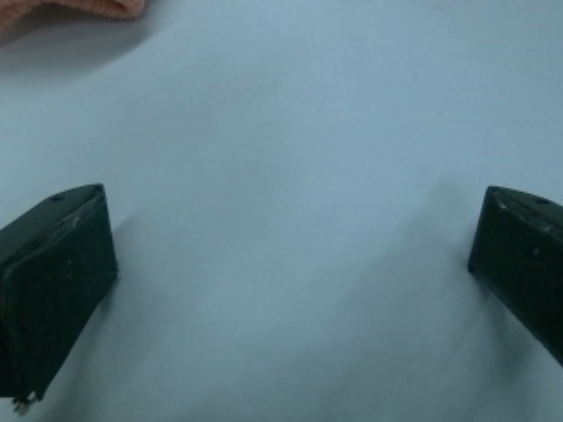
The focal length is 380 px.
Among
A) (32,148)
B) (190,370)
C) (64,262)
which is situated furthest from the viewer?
(32,148)

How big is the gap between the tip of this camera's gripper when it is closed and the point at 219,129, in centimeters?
3.6

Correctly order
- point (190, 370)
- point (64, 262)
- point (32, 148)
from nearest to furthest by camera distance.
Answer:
point (64, 262) → point (190, 370) → point (32, 148)

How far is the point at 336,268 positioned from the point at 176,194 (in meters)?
0.05

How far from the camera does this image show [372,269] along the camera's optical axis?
0.10 m

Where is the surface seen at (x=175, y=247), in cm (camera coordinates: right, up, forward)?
(-2.8, -0.9, 9.9)

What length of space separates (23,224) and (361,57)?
0.11m

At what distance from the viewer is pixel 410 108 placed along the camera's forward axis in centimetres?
12.2

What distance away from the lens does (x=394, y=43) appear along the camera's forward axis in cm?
13.3

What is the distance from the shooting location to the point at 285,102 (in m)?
0.12

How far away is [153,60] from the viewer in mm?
123

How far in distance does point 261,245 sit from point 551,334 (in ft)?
0.21

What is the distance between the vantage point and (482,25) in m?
0.14

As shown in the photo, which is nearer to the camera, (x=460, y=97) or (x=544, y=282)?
(x=544, y=282)

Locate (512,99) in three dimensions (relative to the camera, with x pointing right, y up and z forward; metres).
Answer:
(0.075, 0.036, 0.127)

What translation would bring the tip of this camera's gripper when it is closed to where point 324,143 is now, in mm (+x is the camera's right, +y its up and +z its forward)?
(7, 22, 3)

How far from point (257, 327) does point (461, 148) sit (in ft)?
0.27

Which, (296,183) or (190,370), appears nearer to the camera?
(190,370)

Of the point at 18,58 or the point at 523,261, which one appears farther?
the point at 18,58

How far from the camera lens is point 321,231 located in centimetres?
10.3

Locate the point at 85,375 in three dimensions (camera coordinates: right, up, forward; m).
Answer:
(-0.045, -0.038, 0.085)

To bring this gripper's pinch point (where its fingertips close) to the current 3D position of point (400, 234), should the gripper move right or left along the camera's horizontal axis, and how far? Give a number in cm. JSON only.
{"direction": "right", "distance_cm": 2.6}

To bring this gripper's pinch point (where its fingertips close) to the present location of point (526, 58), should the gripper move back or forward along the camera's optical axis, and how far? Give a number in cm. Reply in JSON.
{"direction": "forward", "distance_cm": 2.3}

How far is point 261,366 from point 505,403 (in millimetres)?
57

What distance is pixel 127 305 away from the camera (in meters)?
0.09

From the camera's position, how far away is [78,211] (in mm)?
71

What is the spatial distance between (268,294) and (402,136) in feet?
0.21
